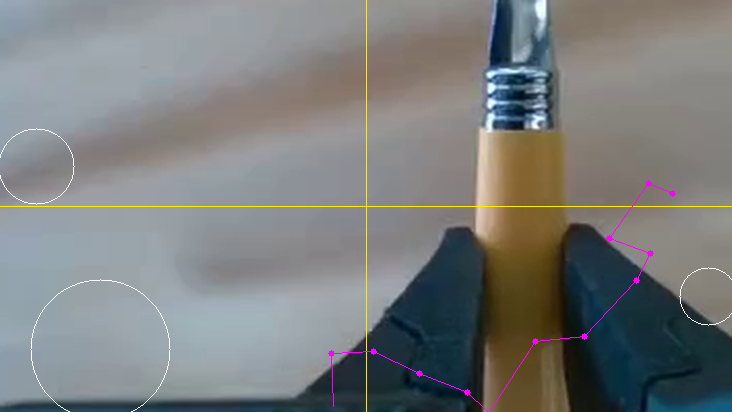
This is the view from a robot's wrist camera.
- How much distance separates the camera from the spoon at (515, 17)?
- Estimated at 9.8 centimeters.
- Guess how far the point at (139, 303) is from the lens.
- It's roughly 22.2 centimeters from the lens.
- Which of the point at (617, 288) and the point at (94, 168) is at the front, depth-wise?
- That would be the point at (617, 288).
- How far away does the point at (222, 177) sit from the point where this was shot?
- About 20.7 centimeters from the camera.
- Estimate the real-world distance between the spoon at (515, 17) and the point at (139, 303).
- It's about 16.5 centimeters.
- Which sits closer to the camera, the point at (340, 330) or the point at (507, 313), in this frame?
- The point at (507, 313) is closer to the camera.
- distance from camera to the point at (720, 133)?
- The point at (720, 133) sits about 15.5 centimeters away.
